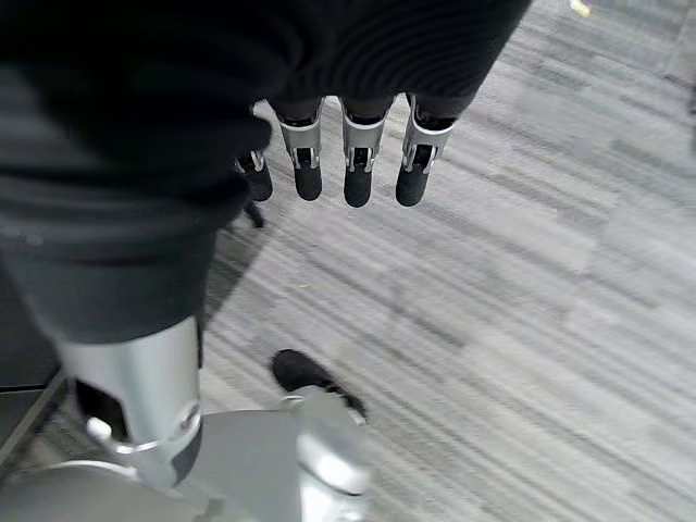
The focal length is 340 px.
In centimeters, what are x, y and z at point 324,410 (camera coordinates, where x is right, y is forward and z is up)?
(-0.8, 32.6, -12.8)

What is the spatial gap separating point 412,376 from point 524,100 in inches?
23.42

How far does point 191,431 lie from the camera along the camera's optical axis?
0.095 m

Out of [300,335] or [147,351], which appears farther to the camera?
[300,335]

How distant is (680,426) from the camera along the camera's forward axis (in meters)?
0.521

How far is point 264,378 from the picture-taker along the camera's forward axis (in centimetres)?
56.4

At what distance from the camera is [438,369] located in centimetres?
55.9

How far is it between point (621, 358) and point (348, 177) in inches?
24.39

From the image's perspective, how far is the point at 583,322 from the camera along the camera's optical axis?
57.0 centimetres

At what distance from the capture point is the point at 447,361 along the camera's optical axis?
1.842 feet

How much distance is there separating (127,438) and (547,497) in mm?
632

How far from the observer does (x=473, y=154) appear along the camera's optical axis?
66.1 cm

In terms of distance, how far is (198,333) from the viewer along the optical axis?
0.085 meters

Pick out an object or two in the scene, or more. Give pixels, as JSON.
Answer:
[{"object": "striped floor", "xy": [522, 272]}]

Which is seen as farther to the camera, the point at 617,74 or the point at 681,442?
the point at 617,74

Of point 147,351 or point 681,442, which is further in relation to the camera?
point 681,442

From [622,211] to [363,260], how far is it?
1.578 feet

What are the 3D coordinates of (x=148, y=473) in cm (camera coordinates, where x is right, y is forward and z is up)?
(-5.2, 9.6, -5.6)
